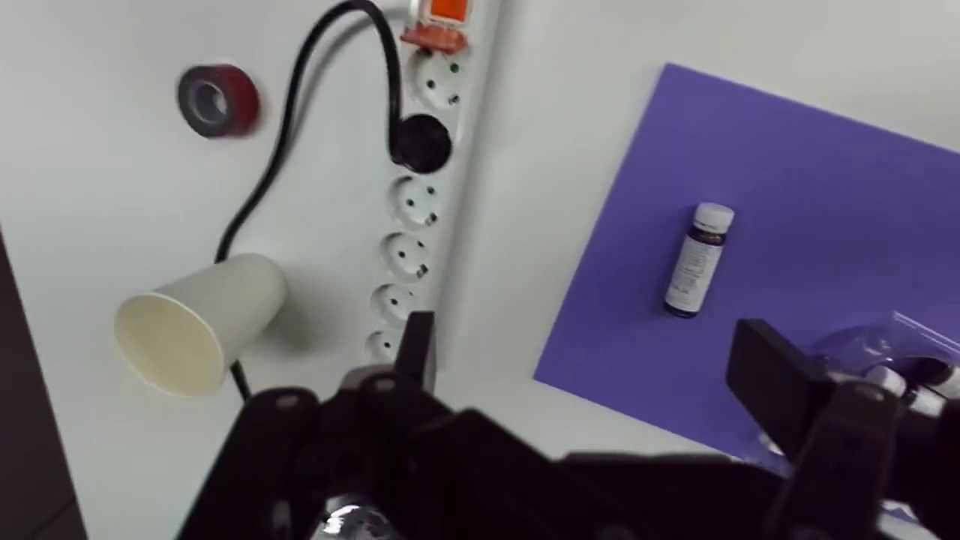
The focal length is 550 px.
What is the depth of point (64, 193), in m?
0.490
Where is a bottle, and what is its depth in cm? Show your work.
Pixel: (694, 267)
Edges: (678, 315), (717, 204)
Size in the image = √((717 − 678)² + (315 − 204)²) = 118 px
Physical size ≈ 7.9 cm
Distance = focal length × physical size ÷ size in the image = 550 × 7.9 ÷ 118 = 36.8 cm
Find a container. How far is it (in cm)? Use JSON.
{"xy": [874, 340], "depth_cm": 38.0}
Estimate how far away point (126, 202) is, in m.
0.479
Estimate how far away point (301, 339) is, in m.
0.498
